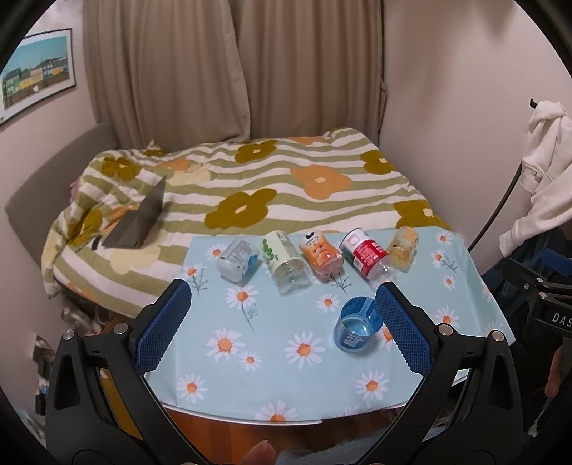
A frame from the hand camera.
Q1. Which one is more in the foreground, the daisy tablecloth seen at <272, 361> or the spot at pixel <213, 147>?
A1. The daisy tablecloth seen at <272, 361>

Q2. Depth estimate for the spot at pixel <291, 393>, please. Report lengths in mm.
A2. About 257 millimetres

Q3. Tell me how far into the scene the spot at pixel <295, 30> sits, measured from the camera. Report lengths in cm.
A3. About 105.8 centimetres

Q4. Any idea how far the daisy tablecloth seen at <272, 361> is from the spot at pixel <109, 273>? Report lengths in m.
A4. About 0.764 metres

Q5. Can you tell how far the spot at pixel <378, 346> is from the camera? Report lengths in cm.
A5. About 30.6 centimetres

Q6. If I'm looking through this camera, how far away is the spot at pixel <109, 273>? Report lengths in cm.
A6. About 65.5 centimetres

